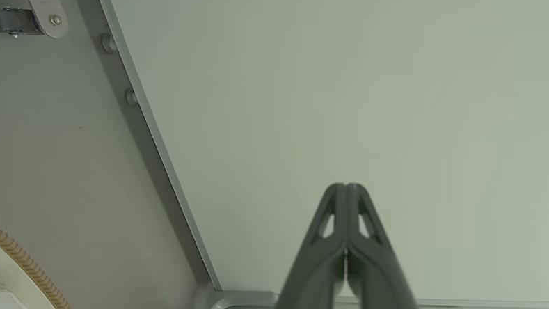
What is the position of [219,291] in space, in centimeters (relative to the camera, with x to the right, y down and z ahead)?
(-14.6, 37.4, 93.0)

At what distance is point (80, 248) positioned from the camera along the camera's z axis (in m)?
0.62

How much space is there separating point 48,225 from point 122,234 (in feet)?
0.51

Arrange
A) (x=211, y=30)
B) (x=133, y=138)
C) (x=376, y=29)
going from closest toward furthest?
(x=376, y=29), (x=211, y=30), (x=133, y=138)

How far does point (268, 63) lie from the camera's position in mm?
588

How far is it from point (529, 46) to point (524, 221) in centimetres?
34.5

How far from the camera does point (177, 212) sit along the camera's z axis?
0.89m

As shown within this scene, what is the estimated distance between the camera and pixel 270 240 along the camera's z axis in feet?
2.58

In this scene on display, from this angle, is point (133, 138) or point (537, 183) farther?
point (133, 138)

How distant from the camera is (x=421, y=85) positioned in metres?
0.53

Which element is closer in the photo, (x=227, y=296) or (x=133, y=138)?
(x=133, y=138)

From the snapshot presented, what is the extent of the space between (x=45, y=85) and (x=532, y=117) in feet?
2.56

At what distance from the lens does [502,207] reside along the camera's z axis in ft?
1.91

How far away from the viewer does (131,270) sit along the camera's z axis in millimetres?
727

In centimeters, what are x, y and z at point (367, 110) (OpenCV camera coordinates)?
(16.3, -7.8, 57.5)

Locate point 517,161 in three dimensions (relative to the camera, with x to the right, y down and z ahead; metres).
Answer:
(0.430, 0.009, 0.530)

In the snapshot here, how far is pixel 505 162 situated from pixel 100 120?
0.74m

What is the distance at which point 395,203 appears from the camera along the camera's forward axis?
0.65 metres

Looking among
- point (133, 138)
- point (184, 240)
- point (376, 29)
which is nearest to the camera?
point (376, 29)

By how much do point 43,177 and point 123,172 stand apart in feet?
0.55

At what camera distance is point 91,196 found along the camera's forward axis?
65.4cm

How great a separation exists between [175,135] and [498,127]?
60.0 centimetres

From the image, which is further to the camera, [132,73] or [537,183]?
[132,73]
